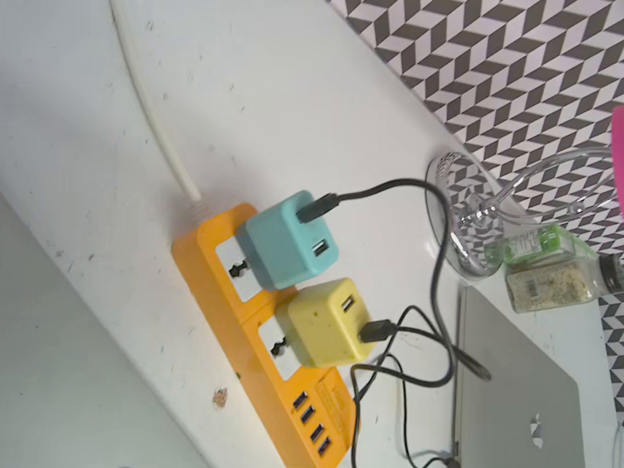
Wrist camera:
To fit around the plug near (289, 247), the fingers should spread 0.053 m.
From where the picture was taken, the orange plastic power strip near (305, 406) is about 0.257 m away.
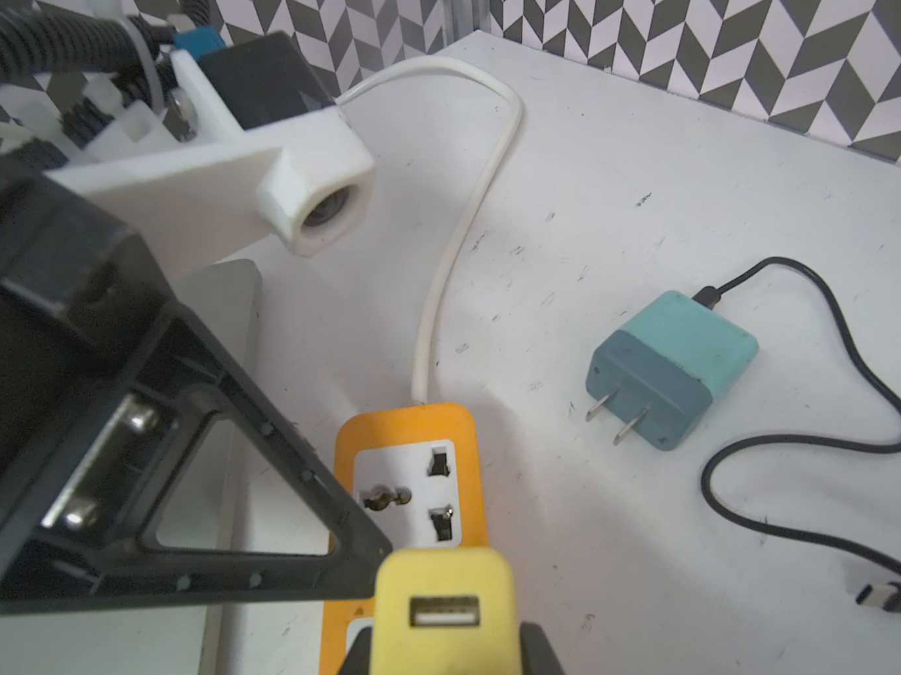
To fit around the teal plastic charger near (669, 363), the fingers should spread 0.054 m.
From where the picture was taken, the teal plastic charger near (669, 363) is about 0.164 m away.
